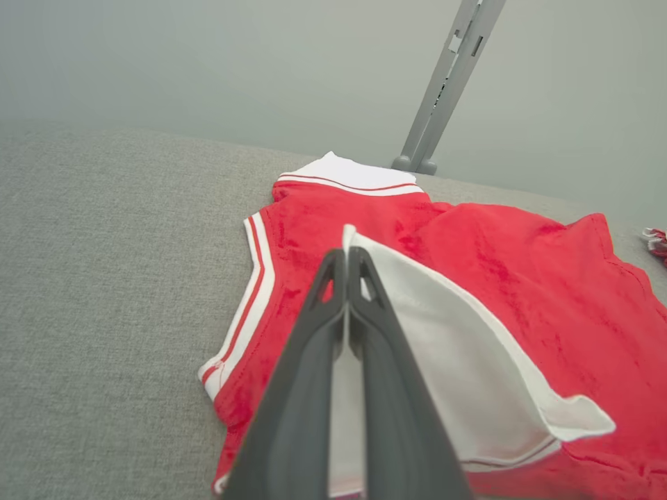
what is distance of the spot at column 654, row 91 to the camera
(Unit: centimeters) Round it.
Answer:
70 centimeters
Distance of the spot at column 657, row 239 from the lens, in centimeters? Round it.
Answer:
43 centimeters
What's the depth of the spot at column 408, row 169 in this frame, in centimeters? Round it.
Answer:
78 centimeters
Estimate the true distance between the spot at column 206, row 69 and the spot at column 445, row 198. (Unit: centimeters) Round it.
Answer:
48 centimeters
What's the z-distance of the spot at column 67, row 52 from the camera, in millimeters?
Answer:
545 millimeters
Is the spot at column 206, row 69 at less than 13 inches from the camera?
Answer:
No
